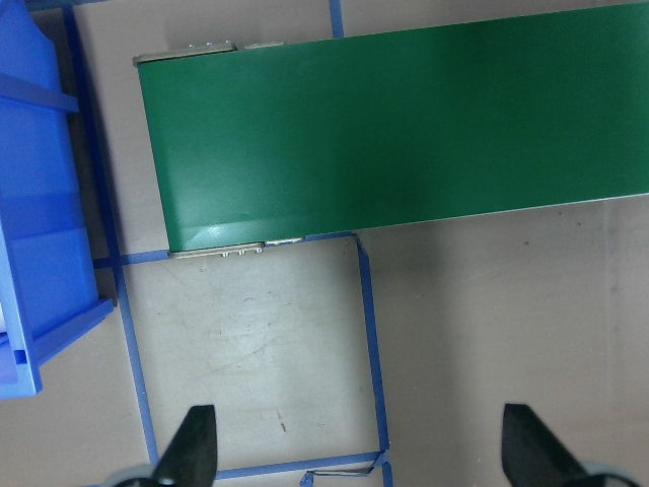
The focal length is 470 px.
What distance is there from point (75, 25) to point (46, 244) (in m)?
0.204

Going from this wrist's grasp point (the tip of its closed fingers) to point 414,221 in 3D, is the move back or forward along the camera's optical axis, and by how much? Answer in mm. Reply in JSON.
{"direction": "forward", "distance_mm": 226}

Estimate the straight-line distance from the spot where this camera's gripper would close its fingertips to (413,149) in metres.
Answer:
0.263

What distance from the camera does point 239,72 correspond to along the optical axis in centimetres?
36.8

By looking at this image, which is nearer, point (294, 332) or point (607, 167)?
point (607, 167)

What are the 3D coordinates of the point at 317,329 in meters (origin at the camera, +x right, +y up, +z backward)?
(-0.009, -0.084, -0.471)

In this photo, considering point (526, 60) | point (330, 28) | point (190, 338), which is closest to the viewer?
point (526, 60)

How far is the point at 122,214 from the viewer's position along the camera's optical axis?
45.1 centimetres

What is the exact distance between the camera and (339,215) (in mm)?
385

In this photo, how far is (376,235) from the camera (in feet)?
1.503

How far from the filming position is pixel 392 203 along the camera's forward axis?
38.4cm

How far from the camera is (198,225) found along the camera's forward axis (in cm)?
38.5

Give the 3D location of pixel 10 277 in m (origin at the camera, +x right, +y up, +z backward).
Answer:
(-0.216, -0.022, -0.320)

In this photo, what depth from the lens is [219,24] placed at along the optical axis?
42.7cm

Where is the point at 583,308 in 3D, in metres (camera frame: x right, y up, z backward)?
(0.258, -0.064, -0.474)

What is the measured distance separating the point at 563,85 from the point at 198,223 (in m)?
0.313

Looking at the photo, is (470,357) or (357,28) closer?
(357,28)

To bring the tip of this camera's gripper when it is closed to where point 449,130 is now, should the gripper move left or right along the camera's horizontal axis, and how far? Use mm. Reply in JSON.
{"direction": "right", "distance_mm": 86}

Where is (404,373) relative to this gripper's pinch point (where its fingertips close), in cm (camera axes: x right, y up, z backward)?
(6.6, -7.4, -32.0)

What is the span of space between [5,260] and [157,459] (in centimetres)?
27.7

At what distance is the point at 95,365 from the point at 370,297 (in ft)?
0.934

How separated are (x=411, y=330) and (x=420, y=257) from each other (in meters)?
0.075

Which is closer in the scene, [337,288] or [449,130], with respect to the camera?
[449,130]

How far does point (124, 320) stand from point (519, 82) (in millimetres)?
419

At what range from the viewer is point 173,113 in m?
0.372

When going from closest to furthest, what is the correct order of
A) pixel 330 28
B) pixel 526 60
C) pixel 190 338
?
pixel 526 60, pixel 330 28, pixel 190 338

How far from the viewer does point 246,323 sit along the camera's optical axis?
46.9 cm
